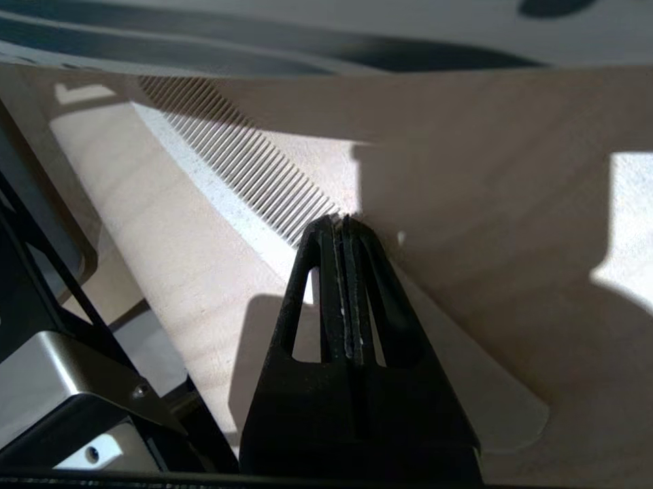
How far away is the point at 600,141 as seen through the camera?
104 mm

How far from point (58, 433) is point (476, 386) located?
0.973 ft

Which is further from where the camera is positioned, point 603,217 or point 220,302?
point 220,302

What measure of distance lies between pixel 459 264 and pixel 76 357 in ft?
0.913

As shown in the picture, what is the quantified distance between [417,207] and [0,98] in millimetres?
1407

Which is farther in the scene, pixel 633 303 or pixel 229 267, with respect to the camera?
pixel 229 267

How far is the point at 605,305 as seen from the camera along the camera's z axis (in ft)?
0.349

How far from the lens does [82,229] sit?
107.0 cm

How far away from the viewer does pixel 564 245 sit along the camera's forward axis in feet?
0.354

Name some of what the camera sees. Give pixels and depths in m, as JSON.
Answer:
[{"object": "comb", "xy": [244, 176], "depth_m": 0.135}]

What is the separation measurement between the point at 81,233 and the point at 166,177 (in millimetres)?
1078

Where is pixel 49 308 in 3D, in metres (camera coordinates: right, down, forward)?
(-0.194, 0.045, 0.294)

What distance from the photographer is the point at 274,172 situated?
0.431ft

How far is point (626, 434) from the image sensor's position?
107mm

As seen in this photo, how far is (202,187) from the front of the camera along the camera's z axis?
0.142 metres

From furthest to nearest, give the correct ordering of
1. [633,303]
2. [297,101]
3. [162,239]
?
[162,239] > [297,101] > [633,303]

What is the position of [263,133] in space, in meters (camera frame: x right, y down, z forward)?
(-0.019, -0.034, 0.132)

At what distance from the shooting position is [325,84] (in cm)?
12.4
